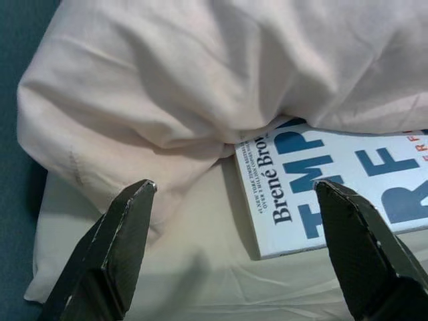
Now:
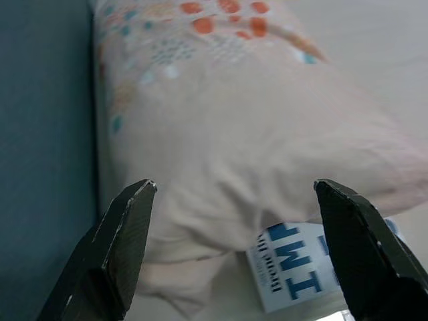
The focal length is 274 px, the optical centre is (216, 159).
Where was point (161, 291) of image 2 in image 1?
[89, 178]
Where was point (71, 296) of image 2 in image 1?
on the gripper
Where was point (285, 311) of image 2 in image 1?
[295, 258]
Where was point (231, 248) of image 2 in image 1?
[205, 117]
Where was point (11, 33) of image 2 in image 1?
out of view
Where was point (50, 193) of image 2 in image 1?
out of view
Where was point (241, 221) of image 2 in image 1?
[222, 55]
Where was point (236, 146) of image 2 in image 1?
out of view
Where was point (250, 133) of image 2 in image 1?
out of view
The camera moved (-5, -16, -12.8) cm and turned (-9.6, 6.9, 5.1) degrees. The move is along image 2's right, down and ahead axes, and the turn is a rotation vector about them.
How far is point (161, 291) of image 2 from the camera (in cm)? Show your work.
In image 1: (89, 178)
Lens distortion: small
Without the rotation = (89, 178) rotated by (9.6, -6.9, -5.1) degrees = (47, 145)
Parallax in y = 145 - 291 = -146 px
Pixels from centre = 145 - 159 = -14 px
Depth = (focal length * move down - pixels from centre * move ahead) / parallax = (274 * (-16) - (-14) * (-12.8)) / (-146) = (-4384 - 179.2) / (-146) = -4563.2 / (-146) = 31.3 cm
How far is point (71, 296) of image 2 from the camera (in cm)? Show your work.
In image 1: it moves with the camera, so can't triangulate
Depth: about 6.0 cm
